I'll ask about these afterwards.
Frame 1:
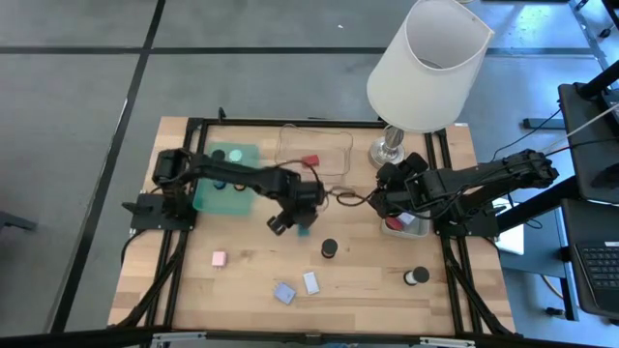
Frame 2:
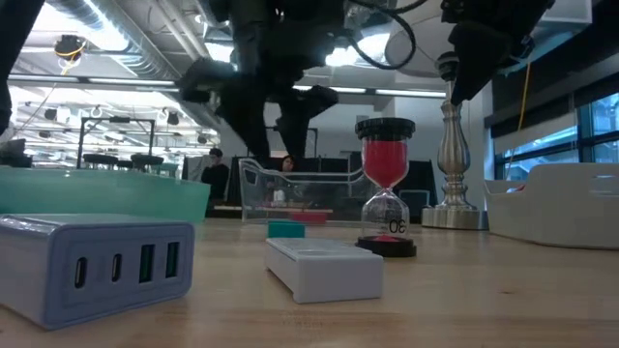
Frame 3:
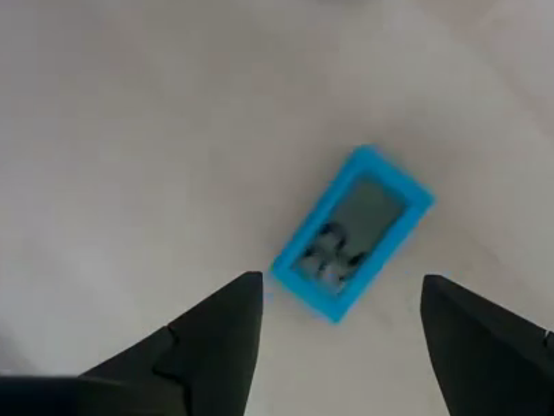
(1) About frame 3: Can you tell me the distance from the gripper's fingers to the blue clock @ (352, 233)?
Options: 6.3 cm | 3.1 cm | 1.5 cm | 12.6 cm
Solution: 6.3 cm
